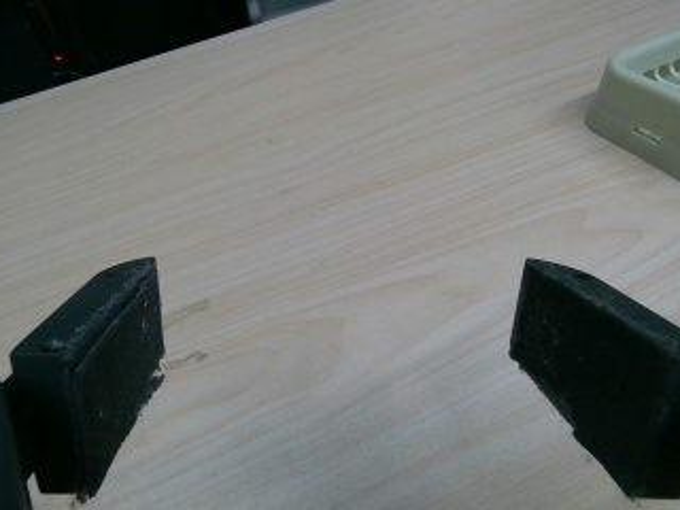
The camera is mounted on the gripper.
- closest to lens, the surface at x=655, y=32 or the surface at x=568, y=326: the surface at x=568, y=326
- the surface at x=228, y=447 depth from viewpoint: 16.1 centimeters
- camera depth of the surface at x=389, y=313: 19.3 centimeters
- the surface at x=619, y=372 observed depth: 7.8 centimeters
